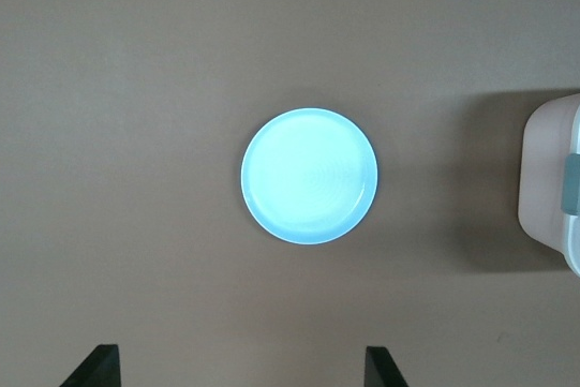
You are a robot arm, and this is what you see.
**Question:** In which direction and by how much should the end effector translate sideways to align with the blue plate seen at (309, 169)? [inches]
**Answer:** Roughly 2.6 inches to the right for the blue plate seen at (309, 169).

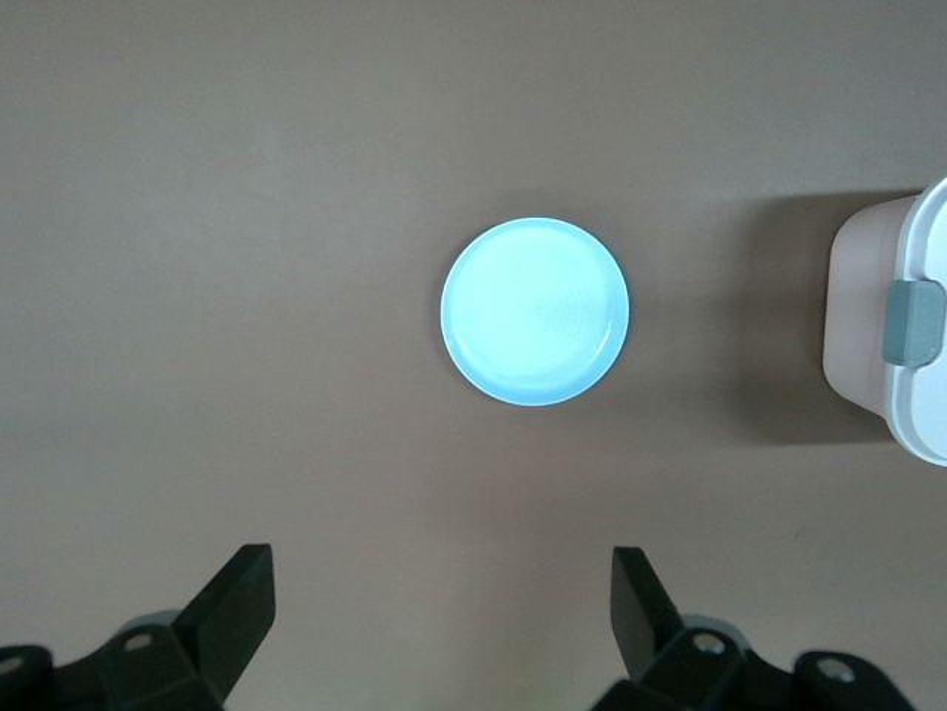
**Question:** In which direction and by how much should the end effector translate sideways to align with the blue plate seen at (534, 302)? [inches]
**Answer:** Roughly 2.6 inches to the right for the blue plate seen at (534, 302).

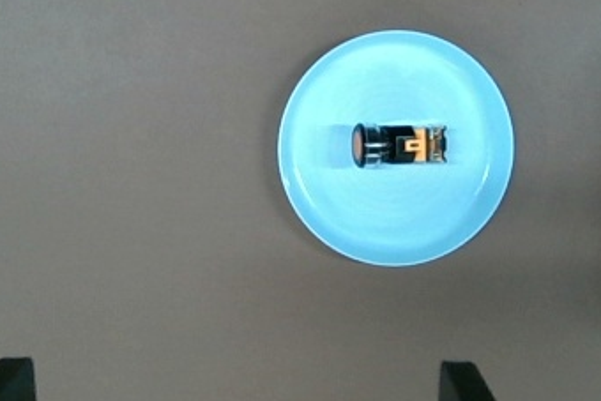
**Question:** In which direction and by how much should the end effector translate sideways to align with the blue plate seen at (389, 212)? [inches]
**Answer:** Roughly 3.9 inches to the right for the blue plate seen at (389, 212).

